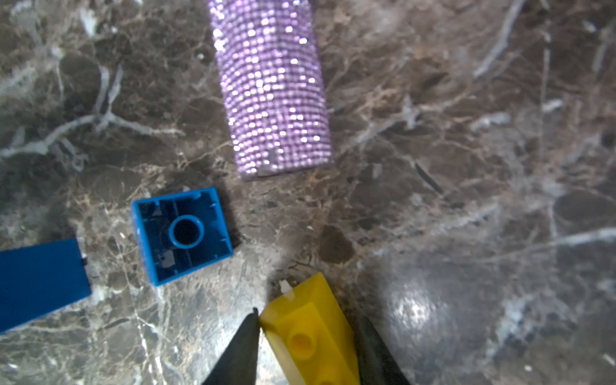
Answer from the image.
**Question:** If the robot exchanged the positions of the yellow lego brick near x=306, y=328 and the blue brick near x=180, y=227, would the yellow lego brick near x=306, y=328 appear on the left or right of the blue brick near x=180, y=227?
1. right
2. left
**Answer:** 2

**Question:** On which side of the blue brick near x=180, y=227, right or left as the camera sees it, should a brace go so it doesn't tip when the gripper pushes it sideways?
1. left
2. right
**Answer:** 1

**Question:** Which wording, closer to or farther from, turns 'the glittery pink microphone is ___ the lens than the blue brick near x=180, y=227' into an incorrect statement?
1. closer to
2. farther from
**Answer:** 2

